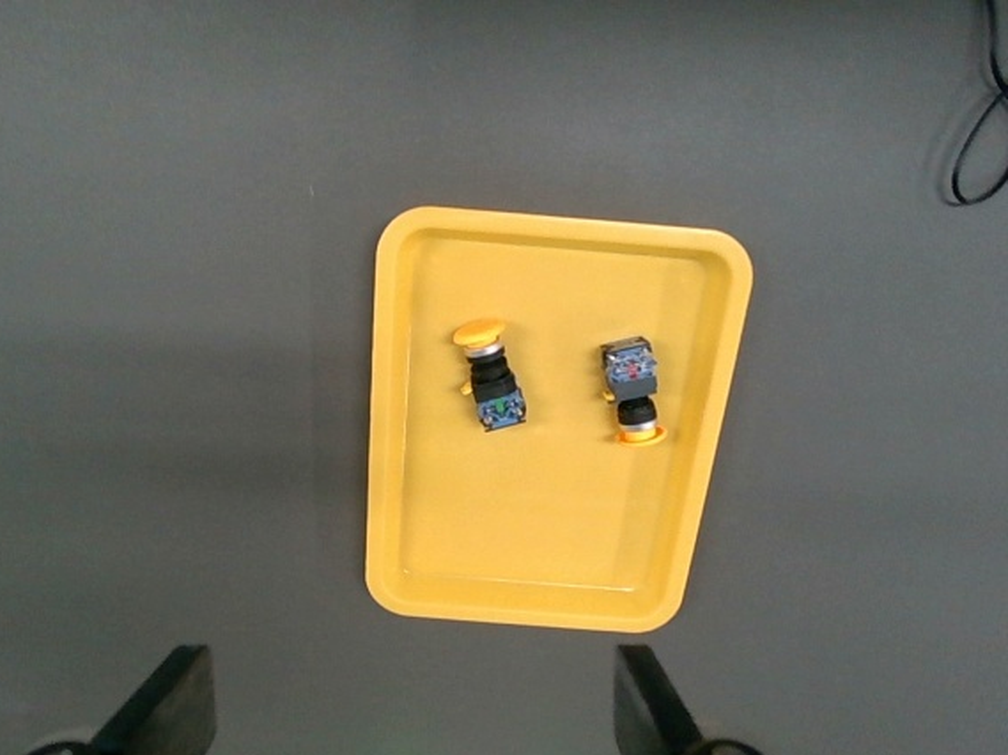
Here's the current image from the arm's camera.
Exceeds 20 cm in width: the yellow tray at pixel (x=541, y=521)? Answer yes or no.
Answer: Yes.
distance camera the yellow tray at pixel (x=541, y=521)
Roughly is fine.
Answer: 58 cm.
